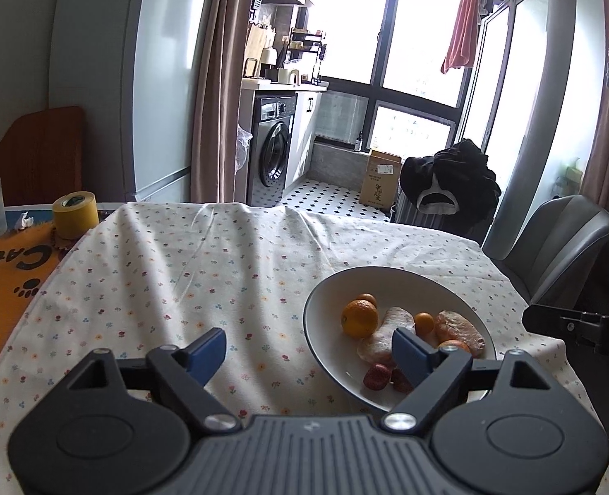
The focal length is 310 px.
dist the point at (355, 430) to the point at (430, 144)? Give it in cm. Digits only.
295.7
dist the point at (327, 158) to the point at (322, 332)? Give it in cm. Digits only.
271.6
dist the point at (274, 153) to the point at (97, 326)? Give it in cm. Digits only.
178.4
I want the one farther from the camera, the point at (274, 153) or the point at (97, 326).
point at (274, 153)
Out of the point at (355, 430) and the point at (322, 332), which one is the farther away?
point at (322, 332)
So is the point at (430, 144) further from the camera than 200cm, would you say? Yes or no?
Yes.
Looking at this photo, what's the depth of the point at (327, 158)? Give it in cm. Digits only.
283.7
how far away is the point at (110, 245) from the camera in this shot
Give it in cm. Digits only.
37.6
